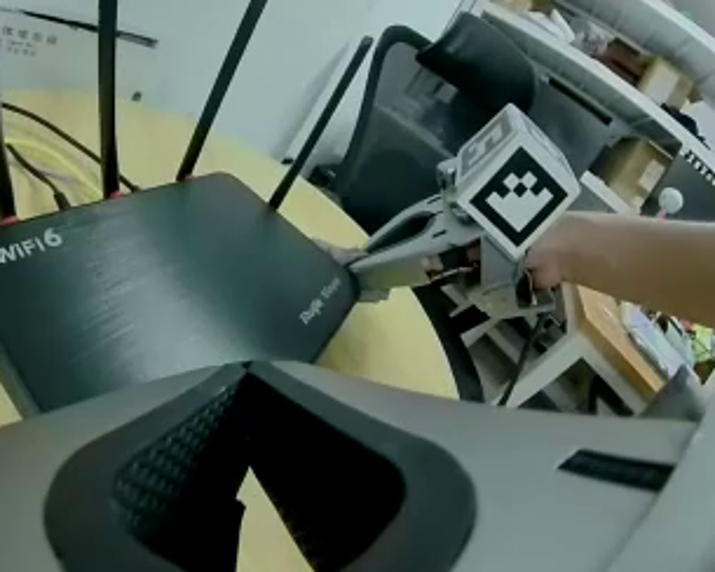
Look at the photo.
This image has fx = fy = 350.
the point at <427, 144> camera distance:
91.7 cm
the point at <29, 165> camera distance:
19.7 cm
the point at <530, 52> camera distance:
179.7 cm
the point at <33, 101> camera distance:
24.6 cm
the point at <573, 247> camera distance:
28.8 cm
